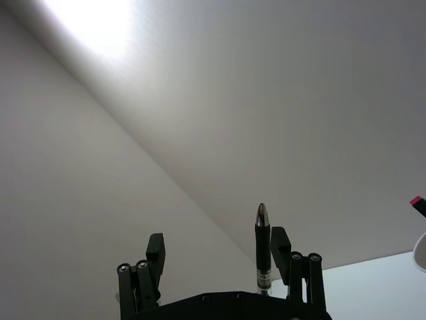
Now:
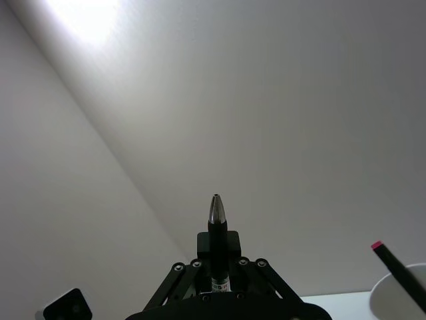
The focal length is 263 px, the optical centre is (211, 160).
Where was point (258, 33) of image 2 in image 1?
[264, 17]
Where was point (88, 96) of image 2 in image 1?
[117, 104]
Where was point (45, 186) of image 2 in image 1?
[94, 192]
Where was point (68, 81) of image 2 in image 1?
[97, 93]
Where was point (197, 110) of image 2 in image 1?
[218, 100]
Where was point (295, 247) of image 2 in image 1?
[333, 216]
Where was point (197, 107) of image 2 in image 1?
[218, 98]
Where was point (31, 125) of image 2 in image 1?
[73, 139]
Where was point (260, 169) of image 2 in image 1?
[287, 147]
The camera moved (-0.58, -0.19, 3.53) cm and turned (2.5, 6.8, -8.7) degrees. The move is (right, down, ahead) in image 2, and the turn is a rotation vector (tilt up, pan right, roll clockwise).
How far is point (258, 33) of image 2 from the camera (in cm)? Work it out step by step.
In image 1: (264, 17)
Lens distortion: small
Without the rotation = (264, 17) rotated by (-2.5, -6.8, 8.7) degrees = (251, 41)
Shift in y = 41 - 33 = 8 px, too small to triangulate
Depth by eye: about 42.3 cm
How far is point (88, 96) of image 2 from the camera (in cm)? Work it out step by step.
In image 1: (117, 104)
Lens distortion: small
Without the rotation = (117, 104) rotated by (-2.5, -6.8, 8.7) degrees = (91, 97)
Shift in x = 91 - 88 = 3 px, too small to triangulate
Depth by eye: about 92.3 cm
